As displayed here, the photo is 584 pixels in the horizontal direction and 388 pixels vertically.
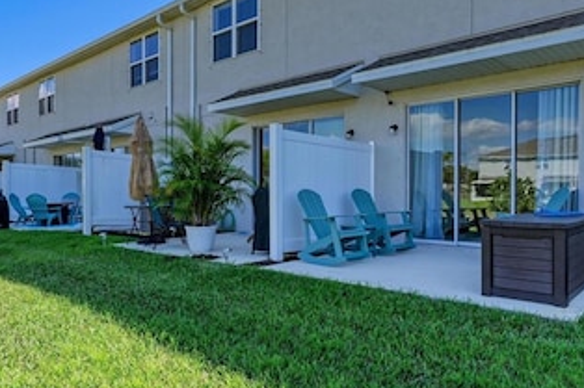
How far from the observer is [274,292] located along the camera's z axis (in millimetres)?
5641

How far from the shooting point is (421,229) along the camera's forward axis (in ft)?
29.7

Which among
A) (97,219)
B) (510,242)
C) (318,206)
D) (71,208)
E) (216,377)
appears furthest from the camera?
(71,208)

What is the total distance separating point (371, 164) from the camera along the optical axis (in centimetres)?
943

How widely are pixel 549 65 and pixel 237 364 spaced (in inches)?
259

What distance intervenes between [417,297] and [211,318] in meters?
2.17

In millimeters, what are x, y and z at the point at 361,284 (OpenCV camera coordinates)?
(875, 1112, 5805)

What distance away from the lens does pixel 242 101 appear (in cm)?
1069

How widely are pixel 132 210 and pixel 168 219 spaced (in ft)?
7.28

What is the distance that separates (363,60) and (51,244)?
759 cm

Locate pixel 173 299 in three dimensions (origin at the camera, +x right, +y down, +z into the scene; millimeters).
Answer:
(-1290, 1176, 5433)

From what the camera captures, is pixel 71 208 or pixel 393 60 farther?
pixel 71 208

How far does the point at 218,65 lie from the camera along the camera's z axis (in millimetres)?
13093

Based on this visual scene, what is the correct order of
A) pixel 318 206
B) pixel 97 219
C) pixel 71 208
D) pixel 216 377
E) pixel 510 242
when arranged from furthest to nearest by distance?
1. pixel 71 208
2. pixel 97 219
3. pixel 318 206
4. pixel 510 242
5. pixel 216 377

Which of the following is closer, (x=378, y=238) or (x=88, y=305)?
(x=88, y=305)

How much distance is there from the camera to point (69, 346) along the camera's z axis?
4.00 m

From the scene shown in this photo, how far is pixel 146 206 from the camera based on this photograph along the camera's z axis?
10748 mm

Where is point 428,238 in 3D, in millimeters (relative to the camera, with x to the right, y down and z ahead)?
(2641, 849, 8957)

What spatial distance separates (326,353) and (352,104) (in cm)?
718

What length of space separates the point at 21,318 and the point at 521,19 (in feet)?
26.3

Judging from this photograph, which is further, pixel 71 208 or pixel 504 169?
pixel 71 208

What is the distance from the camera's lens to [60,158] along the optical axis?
819 inches

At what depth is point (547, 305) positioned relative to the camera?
469cm
